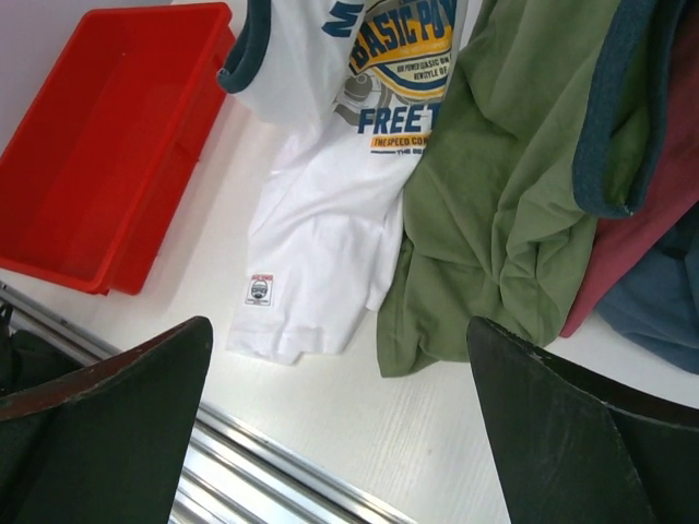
Question: Distance from camera to pixel (464, 60): does it exceed 100 cm?
Answer: no

Question: Camera distance of pixel (296, 192)? Give it in centimeters.
Answer: about 47.7 cm

Question: quick q: pixel (240, 292) farther from cam than pixel (9, 228)?
Answer: no

Question: What's the distance from my viewpoint to pixel (25, 151)? Give it in centimeters.
Answer: about 63.9 cm

